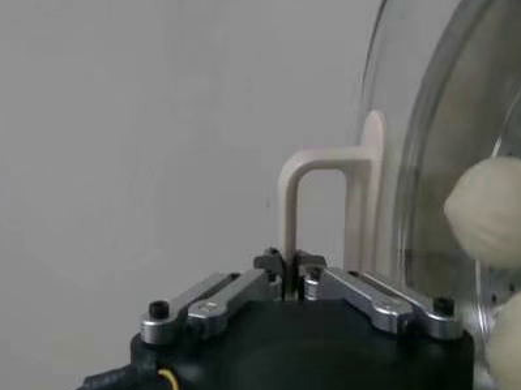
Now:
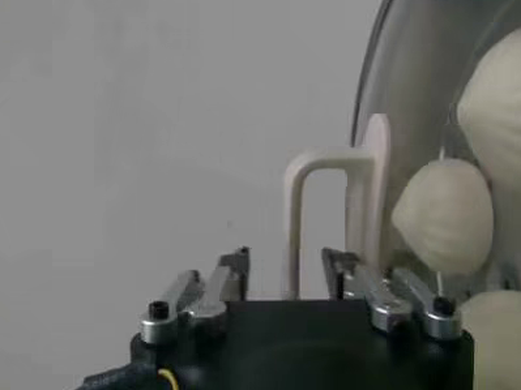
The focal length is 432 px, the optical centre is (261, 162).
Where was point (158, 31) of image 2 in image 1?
[223, 6]
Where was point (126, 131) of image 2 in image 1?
[180, 99]
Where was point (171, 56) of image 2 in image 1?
[233, 31]
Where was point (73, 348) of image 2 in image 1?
[104, 302]
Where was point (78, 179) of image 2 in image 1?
[129, 140]
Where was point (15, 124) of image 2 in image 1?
[74, 80]
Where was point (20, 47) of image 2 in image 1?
[88, 6]
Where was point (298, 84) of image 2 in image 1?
[352, 73]
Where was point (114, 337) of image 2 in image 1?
[144, 296]
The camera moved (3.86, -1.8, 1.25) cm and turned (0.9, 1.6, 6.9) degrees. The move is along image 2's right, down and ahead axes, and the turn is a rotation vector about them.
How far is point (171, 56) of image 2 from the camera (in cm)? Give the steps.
Match in image 1: (233, 31)
Lens distortion: small
Without the rotation = (233, 31) rotated by (-0.9, -1.6, -6.9) degrees = (206, 43)
Shift in x = 206 − 171 = 35 px
Pixels from centre = 206 − 261 = -55 px
Depth = (focal length × move right − pixels from centre × move ahead) / shift = (432 × 3.86 − (-55) × 1.25) / 35 = (1667.52 − (-68.75)) / 35 = 1736.27 / 35 = 49.6 cm
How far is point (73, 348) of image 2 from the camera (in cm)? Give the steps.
Match in image 1: (104, 302)
Lens distortion: small
Without the rotation = (104, 302) rotated by (-0.9, -1.6, -6.9) degrees = (108, 330)
Shift in x = 108 − 73 = 35 px
Pixels from centre = 108 − 261 = -153 px
Depth = (focal length × move right − pixels from centre × move ahead) / shift = (432 × 3.86 − (-153) × 1.25) / 35 = (1667.52 − (-191.25)) / 35 = 1858.77 / 35 = 53.1 cm
